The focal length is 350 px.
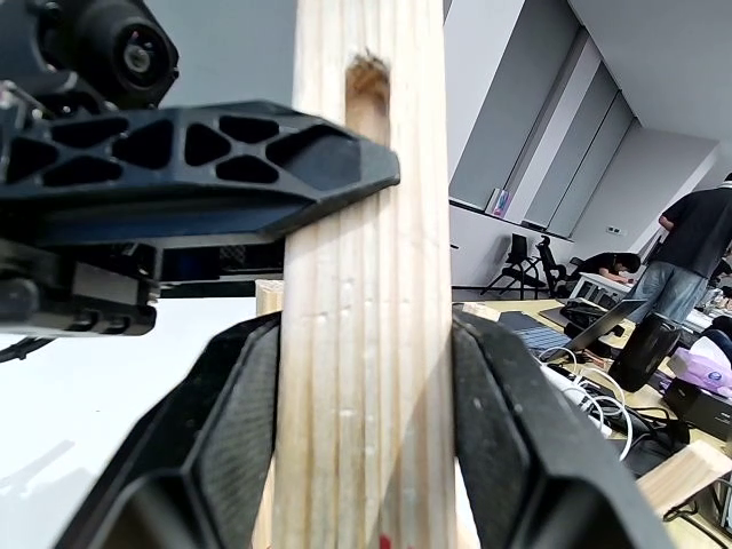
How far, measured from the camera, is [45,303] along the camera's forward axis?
0.079 m

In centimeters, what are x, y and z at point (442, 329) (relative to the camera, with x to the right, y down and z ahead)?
(1.9, 0.9, 8.4)

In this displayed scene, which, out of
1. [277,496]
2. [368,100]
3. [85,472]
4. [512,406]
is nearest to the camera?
[512,406]

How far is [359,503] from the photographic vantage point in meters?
0.077

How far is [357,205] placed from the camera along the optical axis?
3.44 inches

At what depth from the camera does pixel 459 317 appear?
3.54 inches

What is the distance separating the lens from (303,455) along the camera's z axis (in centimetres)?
7.9

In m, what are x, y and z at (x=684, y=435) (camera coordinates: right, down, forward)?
(0.609, 0.268, 0.657)

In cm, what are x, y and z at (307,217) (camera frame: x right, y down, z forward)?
(-1.4, -1.8, 8.1)

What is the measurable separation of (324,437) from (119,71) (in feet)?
0.456

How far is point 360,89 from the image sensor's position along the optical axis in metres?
0.100

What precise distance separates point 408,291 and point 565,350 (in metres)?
0.958

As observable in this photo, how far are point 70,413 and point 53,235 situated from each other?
371 millimetres

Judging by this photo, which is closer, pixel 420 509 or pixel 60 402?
pixel 420 509

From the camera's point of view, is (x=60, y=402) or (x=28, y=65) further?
(x=60, y=402)

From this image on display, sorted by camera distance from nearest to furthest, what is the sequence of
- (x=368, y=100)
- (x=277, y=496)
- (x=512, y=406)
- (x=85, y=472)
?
(x=512, y=406) < (x=277, y=496) < (x=368, y=100) < (x=85, y=472)

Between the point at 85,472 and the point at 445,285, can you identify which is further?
the point at 85,472

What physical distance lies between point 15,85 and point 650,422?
919 mm

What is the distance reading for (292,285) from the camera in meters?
0.085

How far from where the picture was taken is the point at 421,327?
0.084 meters

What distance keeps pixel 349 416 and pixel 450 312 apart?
0.035 meters

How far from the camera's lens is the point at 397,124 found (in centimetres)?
9.1
